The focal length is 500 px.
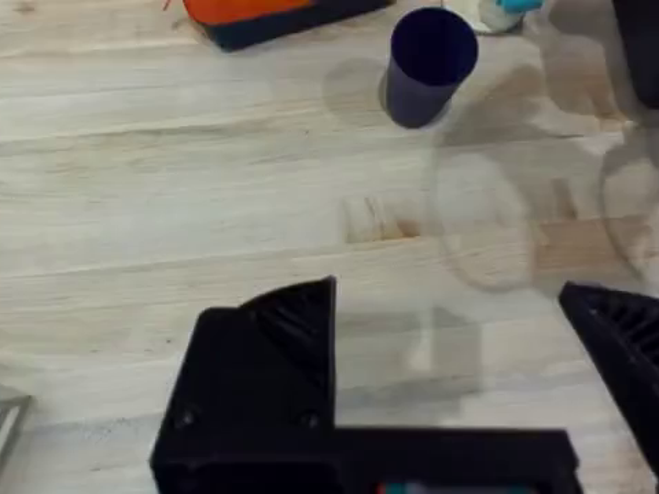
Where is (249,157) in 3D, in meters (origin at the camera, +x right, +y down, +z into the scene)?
(-0.081, -0.091, 0.510)

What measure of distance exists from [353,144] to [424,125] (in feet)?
0.250

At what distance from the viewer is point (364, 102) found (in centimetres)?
52.5

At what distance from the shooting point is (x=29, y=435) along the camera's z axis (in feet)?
1.488

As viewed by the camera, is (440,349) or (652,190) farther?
(652,190)

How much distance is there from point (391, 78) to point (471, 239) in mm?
175

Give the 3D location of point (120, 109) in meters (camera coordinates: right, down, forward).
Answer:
(-0.213, -0.141, 0.515)

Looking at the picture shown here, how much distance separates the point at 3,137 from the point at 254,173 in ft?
0.828

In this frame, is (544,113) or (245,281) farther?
(544,113)

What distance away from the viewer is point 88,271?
1.584 feet

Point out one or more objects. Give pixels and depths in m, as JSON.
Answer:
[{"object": "navy cup", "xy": [429, 62], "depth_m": 0.494}]

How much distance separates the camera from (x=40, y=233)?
0.488 meters

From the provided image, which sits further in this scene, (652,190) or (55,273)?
(652,190)

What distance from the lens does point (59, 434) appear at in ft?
1.491

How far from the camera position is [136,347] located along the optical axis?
47.0 cm

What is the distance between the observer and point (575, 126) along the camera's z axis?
1.730 ft

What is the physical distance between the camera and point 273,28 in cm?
52.0

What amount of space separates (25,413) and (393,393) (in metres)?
0.337
